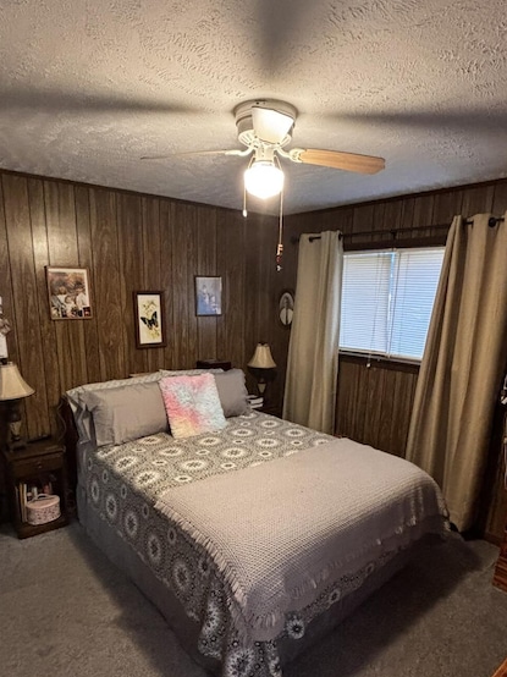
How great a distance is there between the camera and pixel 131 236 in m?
3.41

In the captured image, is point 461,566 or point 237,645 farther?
point 461,566

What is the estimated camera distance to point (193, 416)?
9.71ft

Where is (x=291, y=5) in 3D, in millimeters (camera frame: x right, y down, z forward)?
(104, -879, 1264)

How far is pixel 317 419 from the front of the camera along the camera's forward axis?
12.4ft

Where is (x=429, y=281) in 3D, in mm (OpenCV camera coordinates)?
(1320, -391, 3207)

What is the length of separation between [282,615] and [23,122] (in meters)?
2.46

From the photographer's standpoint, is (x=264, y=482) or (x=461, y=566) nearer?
(x=264, y=482)

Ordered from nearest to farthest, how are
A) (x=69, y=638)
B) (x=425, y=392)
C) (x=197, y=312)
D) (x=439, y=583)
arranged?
(x=69, y=638)
(x=439, y=583)
(x=425, y=392)
(x=197, y=312)

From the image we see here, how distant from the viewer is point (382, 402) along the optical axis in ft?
11.4

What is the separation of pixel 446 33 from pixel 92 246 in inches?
101

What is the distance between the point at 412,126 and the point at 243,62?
90 cm

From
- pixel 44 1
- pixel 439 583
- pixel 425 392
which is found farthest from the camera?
pixel 425 392

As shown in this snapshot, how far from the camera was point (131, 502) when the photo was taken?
2180 millimetres

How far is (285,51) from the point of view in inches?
58.2

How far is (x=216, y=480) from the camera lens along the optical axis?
83.6 inches

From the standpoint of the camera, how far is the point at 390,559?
2144mm

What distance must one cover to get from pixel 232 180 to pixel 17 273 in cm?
158

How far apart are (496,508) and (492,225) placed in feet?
6.25

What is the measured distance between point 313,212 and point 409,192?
1.00 meters

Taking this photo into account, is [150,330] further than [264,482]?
Yes

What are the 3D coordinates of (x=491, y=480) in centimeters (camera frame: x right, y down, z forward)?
(167, 101, 279)

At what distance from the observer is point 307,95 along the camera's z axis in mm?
1780
